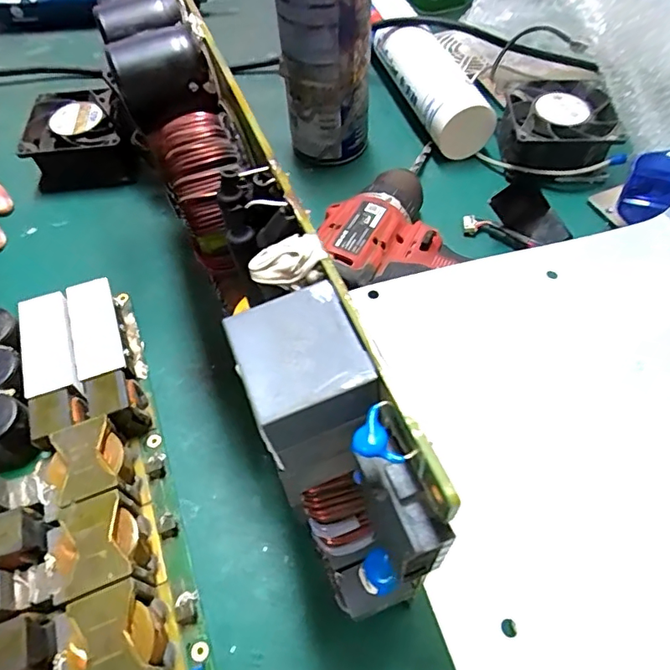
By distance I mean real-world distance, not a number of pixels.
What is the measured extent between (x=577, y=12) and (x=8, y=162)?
52.2 centimetres

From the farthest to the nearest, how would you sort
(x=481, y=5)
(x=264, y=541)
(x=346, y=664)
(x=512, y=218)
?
1. (x=481, y=5)
2. (x=512, y=218)
3. (x=264, y=541)
4. (x=346, y=664)

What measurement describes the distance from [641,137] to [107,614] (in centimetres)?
44.6

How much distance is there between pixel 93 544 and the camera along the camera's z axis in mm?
235

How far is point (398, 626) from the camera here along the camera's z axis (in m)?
0.25

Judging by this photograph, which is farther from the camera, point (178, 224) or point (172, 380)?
point (178, 224)

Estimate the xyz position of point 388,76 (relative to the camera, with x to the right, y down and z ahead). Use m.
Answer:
(0.050, -0.242, 0.485)

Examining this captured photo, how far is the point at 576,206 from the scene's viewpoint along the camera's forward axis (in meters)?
0.41

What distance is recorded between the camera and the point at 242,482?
0.947 ft

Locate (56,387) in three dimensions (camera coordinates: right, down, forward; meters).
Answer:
(-0.154, 0.029, 0.285)

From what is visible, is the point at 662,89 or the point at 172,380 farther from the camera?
the point at 662,89

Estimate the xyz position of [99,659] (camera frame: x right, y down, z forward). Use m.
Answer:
(-0.096, 0.131, 0.210)

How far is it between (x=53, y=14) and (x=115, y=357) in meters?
0.49

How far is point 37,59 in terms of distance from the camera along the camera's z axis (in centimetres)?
55.9

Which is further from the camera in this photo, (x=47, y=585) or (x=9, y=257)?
(x=9, y=257)

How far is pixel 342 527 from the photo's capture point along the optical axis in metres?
0.15

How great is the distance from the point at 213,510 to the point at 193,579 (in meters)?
0.04

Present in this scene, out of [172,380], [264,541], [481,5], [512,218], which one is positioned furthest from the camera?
[481,5]

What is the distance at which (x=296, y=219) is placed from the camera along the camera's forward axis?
12.0 centimetres

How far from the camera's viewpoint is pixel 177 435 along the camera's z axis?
12.03 inches

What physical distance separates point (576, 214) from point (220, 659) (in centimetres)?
38.2

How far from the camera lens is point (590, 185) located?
410 millimetres

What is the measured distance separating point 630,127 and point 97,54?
519 millimetres
